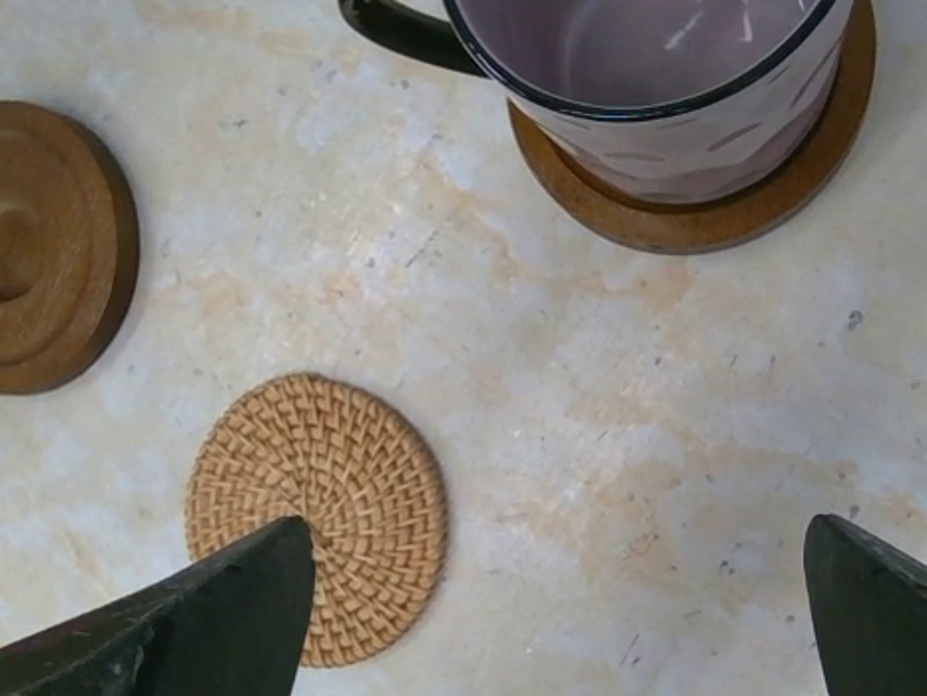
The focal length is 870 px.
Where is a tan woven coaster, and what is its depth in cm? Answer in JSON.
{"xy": [317, 491], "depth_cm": 29.2}
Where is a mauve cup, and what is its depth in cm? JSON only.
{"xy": [652, 52], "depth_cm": 25.7}
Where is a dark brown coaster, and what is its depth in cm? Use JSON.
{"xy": [10, 246], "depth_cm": 32.3}
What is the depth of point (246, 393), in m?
0.301
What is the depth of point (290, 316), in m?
0.300
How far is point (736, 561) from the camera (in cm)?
26.3
